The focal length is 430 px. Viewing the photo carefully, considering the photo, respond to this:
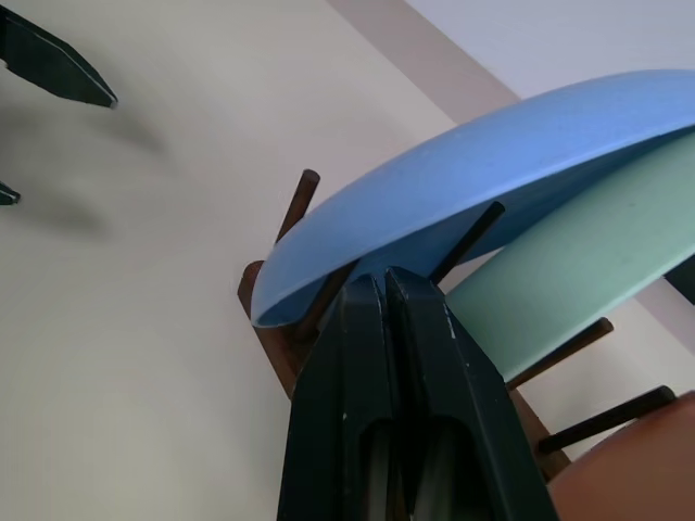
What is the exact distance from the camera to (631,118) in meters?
0.087

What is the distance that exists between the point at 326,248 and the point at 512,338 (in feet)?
0.147

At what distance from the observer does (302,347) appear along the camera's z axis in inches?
8.77

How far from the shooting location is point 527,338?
0.088 m

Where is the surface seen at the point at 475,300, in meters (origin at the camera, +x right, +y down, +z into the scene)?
(0.031, 0.009, 0.100)

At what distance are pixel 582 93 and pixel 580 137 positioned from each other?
1.7 centimetres

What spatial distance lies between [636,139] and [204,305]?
0.212 metres

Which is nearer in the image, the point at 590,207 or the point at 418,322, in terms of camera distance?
the point at 418,322

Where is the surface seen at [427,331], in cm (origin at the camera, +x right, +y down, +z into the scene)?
(1.4, 1.1, 6.9)

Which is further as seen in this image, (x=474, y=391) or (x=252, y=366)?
(x=252, y=366)

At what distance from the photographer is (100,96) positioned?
209 mm

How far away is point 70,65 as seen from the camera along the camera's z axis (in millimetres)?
199

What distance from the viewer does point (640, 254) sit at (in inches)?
3.32

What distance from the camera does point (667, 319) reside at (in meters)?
0.399

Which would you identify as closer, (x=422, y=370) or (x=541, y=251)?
(x=422, y=370)

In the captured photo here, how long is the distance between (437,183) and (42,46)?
0.669 feet

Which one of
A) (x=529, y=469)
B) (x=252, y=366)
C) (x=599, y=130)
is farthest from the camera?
(x=252, y=366)

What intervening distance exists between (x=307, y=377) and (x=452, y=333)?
24 millimetres

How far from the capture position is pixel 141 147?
0.952 feet

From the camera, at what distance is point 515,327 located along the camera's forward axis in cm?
9.0

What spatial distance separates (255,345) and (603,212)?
18.8 cm

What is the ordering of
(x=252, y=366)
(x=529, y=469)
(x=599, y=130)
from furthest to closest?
(x=252, y=366) → (x=599, y=130) → (x=529, y=469)

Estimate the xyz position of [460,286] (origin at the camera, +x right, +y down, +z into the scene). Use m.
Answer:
(0.030, 0.007, 0.107)
